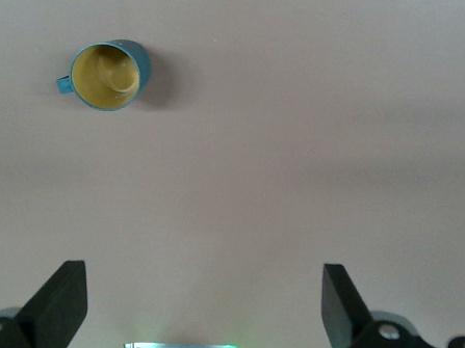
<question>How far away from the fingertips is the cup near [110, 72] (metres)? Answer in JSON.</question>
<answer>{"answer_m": 0.449}</answer>
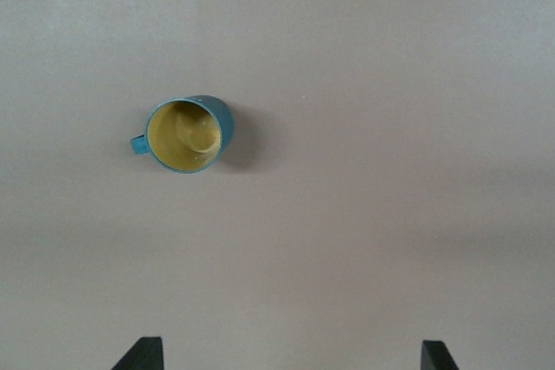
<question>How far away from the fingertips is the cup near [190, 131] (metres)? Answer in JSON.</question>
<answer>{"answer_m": 0.449}</answer>
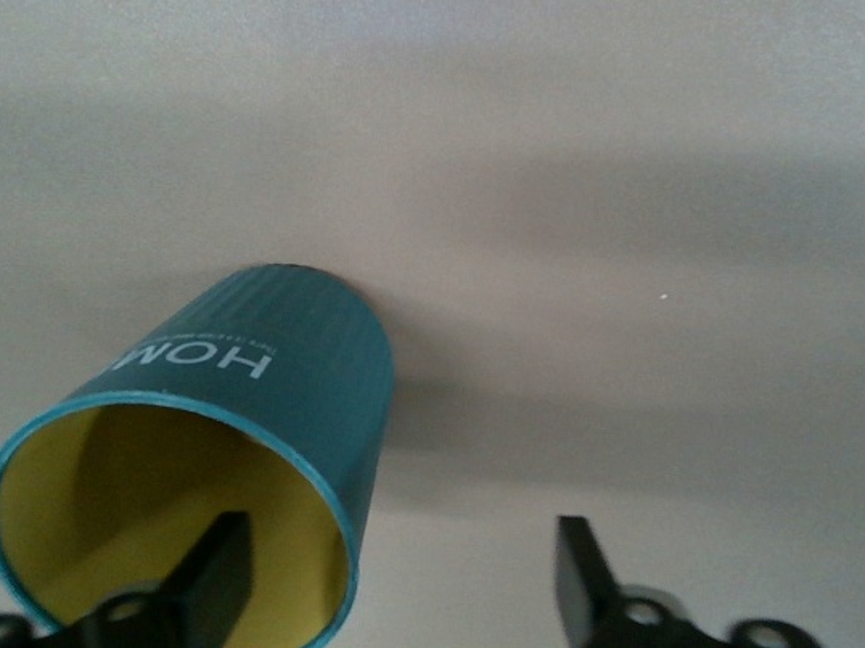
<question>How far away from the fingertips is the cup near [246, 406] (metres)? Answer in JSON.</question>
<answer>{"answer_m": 0.062}</answer>
